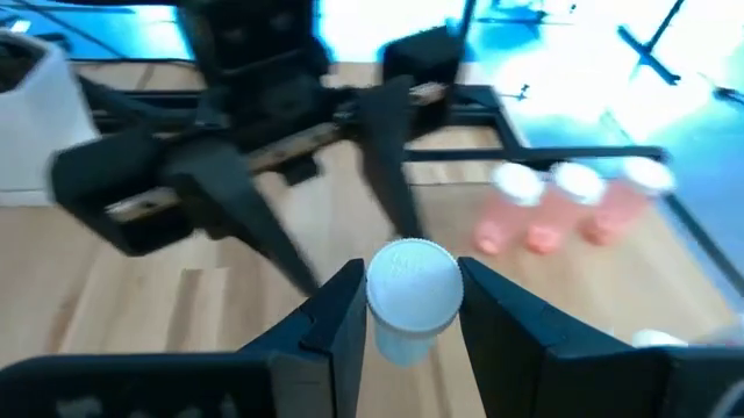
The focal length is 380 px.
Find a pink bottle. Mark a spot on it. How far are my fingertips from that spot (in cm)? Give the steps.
Where the fingertips would meet: pixel (416, 273), depth ≈ 10.9 cm
Pink bottle: pixel (517, 184), depth ≈ 20.7 cm
Ahead = object depth - fingertip depth = 20.7 - 10.9 = 9.8 cm
Right of the fingertips ≈ 6.5 cm
Down from the fingertips ≈ -3.2 cm
Total distance = √(ahead² + right² + down²) = √(9.8² + 6.5² + (-3.2)²) = 12.2 cm
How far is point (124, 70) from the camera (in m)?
0.595
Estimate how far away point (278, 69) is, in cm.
18.6
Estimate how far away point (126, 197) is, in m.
0.151
